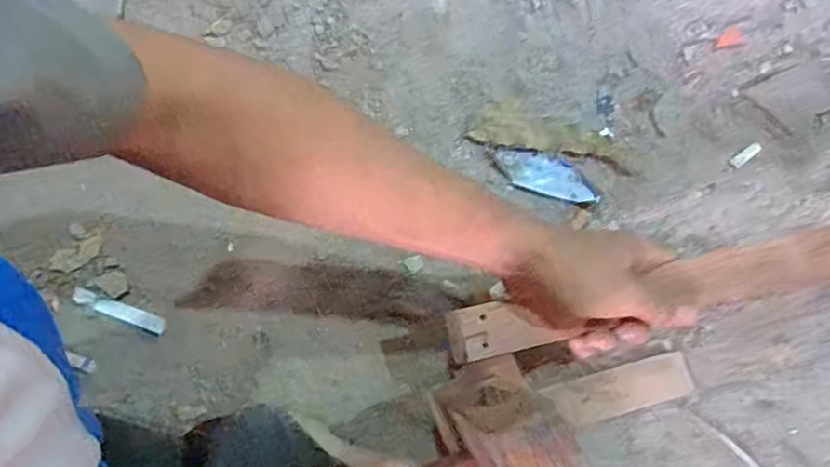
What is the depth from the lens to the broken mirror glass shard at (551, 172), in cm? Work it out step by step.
Edge pixels: (493, 162), (592, 187)
Real span across the view ≈ 9.0 cm
Span in the image = √((592 − 493)² + (187 − 162)²) = 102 px
Focal length ≈ 600 px
Distance from the camera = focal length × real span ÷ span in the image = 600 × 9.0 ÷ 102 = 52.9 cm
